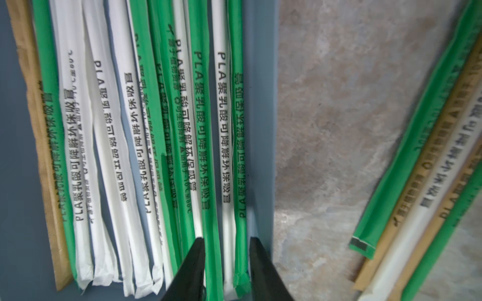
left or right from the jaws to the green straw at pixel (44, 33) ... left
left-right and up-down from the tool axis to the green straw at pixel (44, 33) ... left 5 in, up 4 in
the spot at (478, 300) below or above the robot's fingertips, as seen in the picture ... below
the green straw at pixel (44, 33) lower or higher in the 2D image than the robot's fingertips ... higher
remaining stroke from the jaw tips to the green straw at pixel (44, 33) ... 2 in
